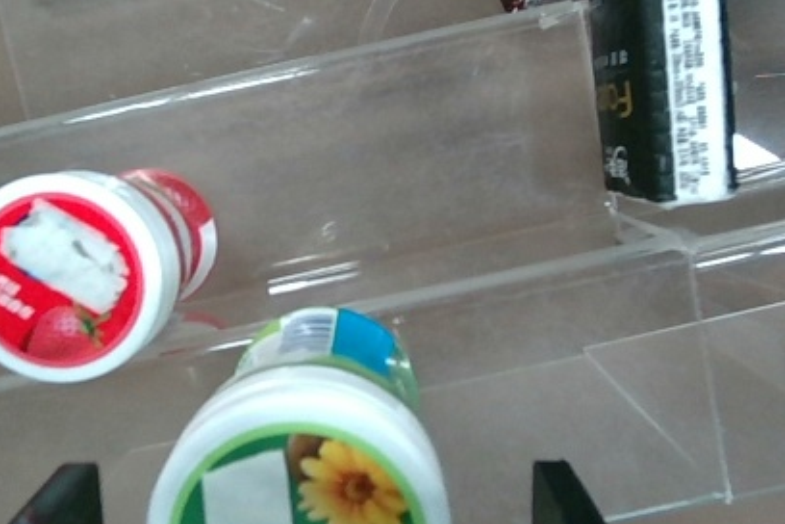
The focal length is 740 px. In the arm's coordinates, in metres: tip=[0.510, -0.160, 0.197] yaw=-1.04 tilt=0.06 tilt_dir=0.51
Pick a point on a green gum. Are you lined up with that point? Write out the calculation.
Green gum: at (301, 523)
Where the gripper would land: (320, 469)
Offset right in the image: about -0.001 m
Offset up in the image: about 0.002 m
Image right, in the arm's axes = (cos(yaw), sin(yaw)) = (cos(-1.04), sin(-1.04)) = (0.506, -0.862)
Image up, in the arm's axes = (-sin(yaw), cos(yaw)) = (0.862, 0.506)
Move = offset right * image right + offset up * image up = -0.001 * (0.506, -0.862) + 0.002 * (0.862, 0.506) = (0.001, 0.002) m
New position = tip + move = (0.510, -0.160) + (0.001, 0.002) = (0.511, -0.158) m
Length of the move = sqrt(0.001^2 + 0.002^2) = 0.002 m
Lined up (within 0.02 m)? 0.002 < 0.02, so yes
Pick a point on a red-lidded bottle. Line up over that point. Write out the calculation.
Red-lidded bottle: at (72, 272)
Where the gripper would land: (320, 469)
Offset right in the image: about -0.064 m
Offset up in the image: about 0.037 m
Image right, in the arm's axes = (cos(yaw), sin(yaw)) = (cos(-1.04), sin(-1.04)) = (0.506, -0.862)
Image up, in the arm's axes = (-sin(yaw), cos(yaw)) = (0.862, 0.506)
Move = offset right * image right + offset up * image up = -0.064 * (0.506, -0.862) + 0.037 * (0.862, 0.506) = (0.000, 0.074) m
New position = tip + move = (0.510, -0.160) + (0.000, 0.074) = (0.510, -0.086) m
Length of the move = sqrt(0.000^2 + 0.074^2) = 0.074 m
Lined up already (within 0.02 m)? 0.074 >= 0.02, so no
